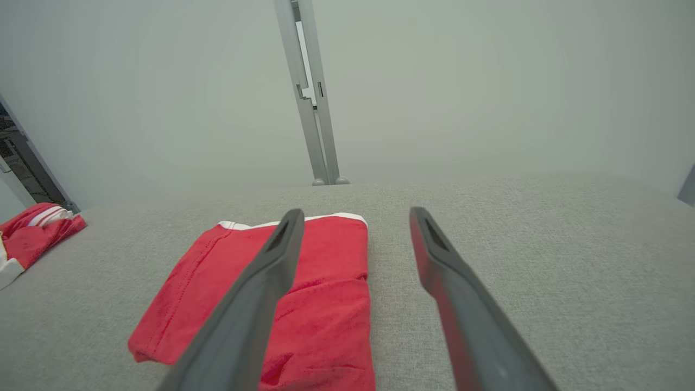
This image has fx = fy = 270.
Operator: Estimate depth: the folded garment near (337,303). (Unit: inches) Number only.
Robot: 7.8
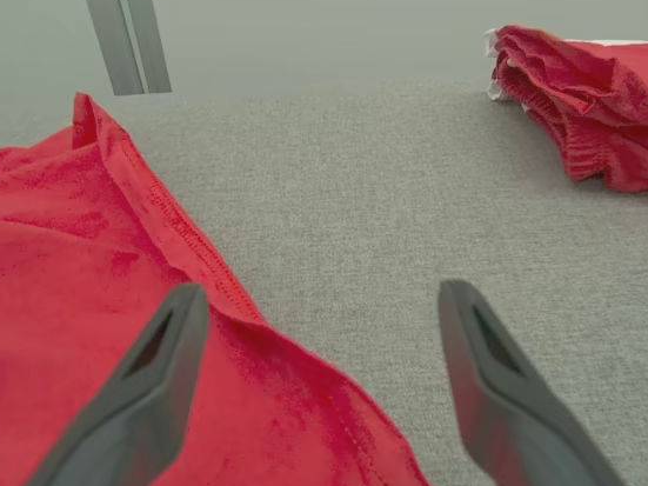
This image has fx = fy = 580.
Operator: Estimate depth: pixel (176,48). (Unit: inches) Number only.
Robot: 28.8
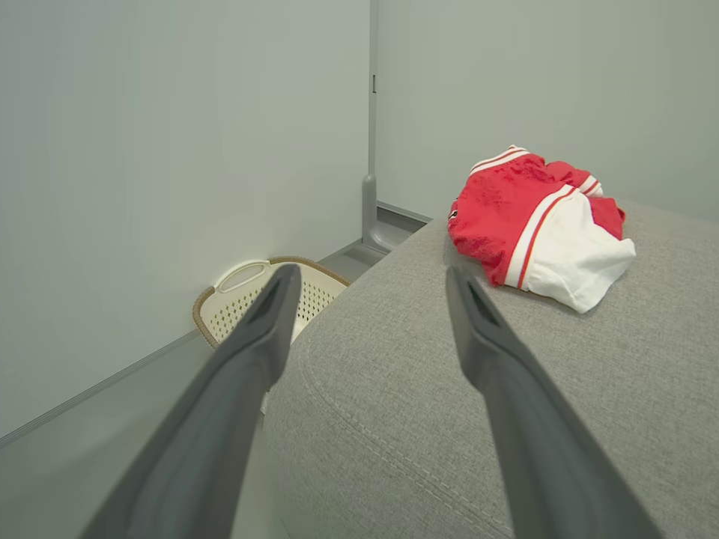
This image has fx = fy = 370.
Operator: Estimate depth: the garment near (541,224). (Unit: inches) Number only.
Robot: 12.9
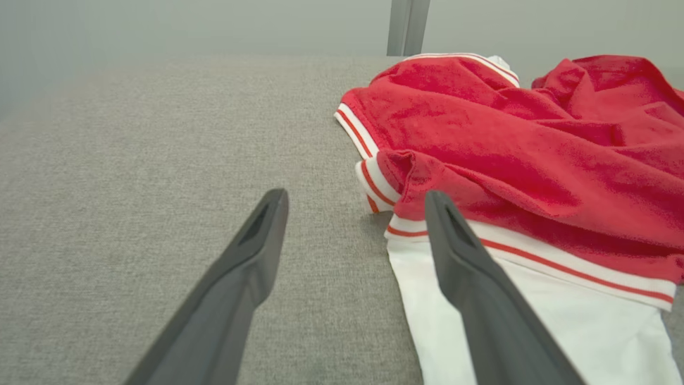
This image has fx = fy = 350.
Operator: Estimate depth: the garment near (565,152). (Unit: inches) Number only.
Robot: 7.9
